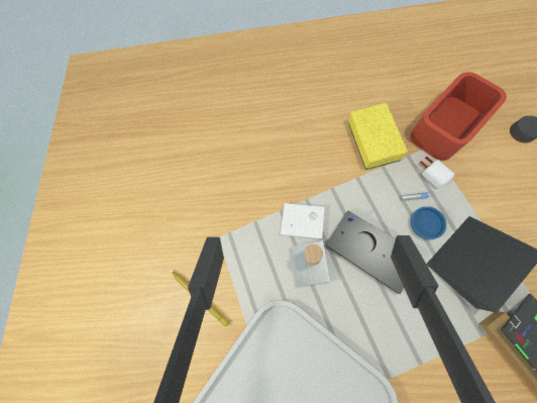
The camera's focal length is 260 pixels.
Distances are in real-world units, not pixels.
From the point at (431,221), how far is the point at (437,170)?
8.7cm

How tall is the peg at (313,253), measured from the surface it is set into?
6.8cm

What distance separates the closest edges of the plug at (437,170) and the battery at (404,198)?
1.8cm

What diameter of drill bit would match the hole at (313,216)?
1.5cm

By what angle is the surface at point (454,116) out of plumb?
90 degrees

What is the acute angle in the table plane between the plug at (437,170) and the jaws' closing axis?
50 degrees

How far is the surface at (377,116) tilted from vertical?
90 degrees

